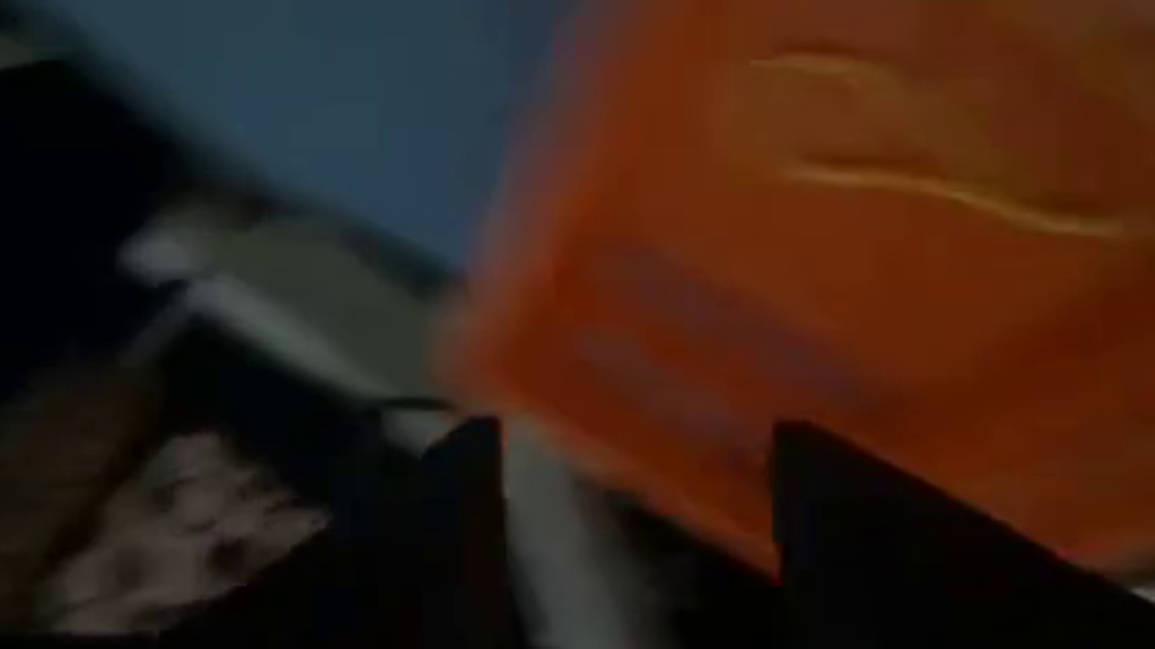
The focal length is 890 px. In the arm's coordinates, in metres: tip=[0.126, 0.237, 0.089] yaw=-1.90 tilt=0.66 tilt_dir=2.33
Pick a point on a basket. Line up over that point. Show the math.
Basket: pixel (992, 157)
Spot straight below the gripper: (787, 25)
Offset right in the image ≈ 0.042 m
Offset up in the image ≈ -0.017 m
Image right, in the arm's axes = (cos(yaw), sin(yaw)) = (cos(-1.90), sin(-1.90)) = (-0.323, -0.946)
Image up, in the arm's axes = (-sin(yaw), cos(yaw)) = (0.946, -0.323)
Move = offset right × image right + offset up × image up = 0.042 × (-0.323, -0.946) + (-0.017) × (0.946, -0.323) = (-0.030, -0.034) m
New position = tip + move = (0.126, 0.237) + (-0.030, -0.034) = (0.096, 0.203) m
Length of the move = √((-0.030)² + (-0.034)²) = 0.045 m
Lined up before moving (within 0.02 m)? 0.045 ≥ 0.02, so no
